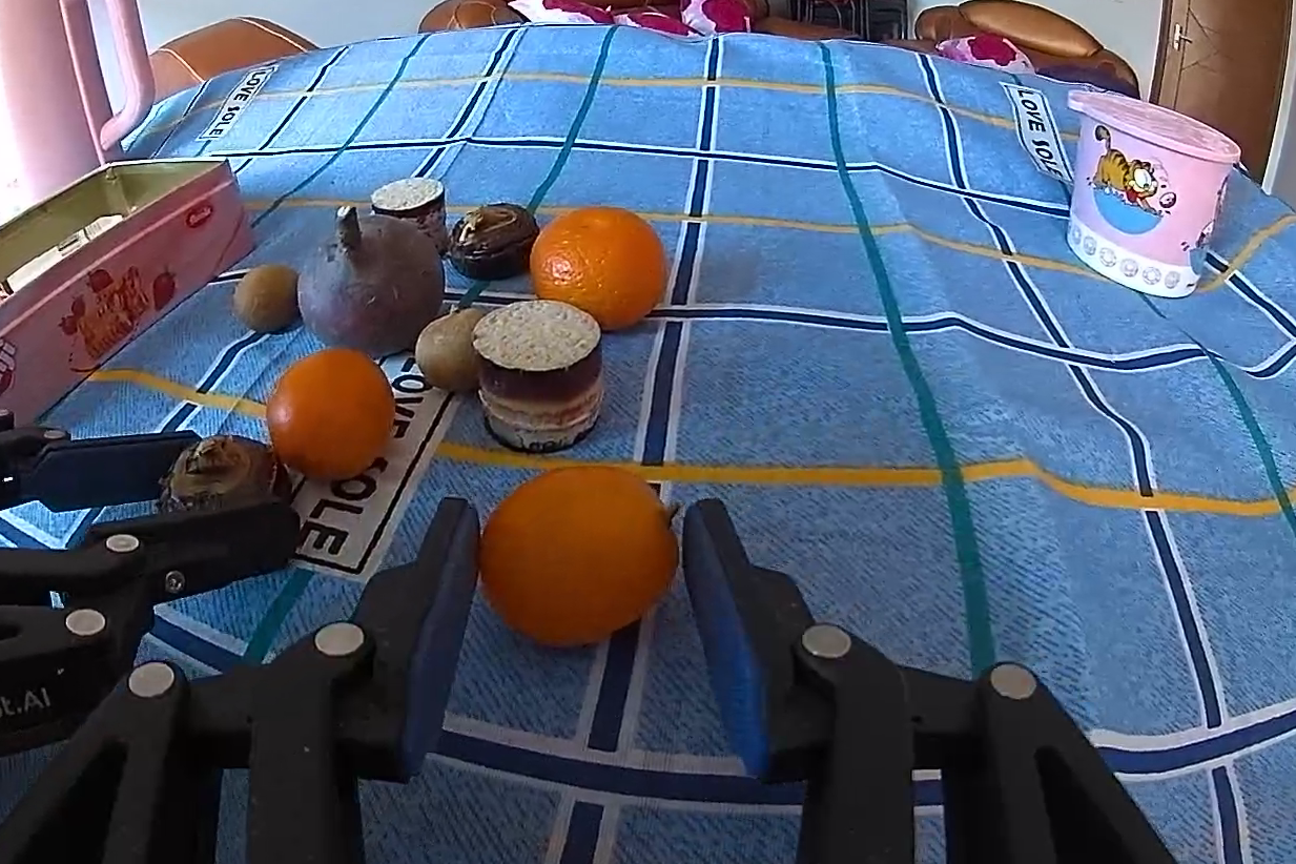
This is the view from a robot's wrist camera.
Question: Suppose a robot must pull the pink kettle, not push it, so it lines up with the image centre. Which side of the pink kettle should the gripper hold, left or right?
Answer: right

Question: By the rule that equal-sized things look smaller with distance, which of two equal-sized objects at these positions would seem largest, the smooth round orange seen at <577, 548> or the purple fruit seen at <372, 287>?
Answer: the smooth round orange

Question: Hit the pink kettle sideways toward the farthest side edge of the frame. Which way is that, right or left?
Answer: right

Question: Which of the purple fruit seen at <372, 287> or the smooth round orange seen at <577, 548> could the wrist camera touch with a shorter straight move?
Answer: the smooth round orange

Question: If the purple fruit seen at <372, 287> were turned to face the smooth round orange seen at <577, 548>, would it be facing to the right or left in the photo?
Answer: right

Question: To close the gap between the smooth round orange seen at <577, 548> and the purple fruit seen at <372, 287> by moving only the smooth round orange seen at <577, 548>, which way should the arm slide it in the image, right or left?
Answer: left

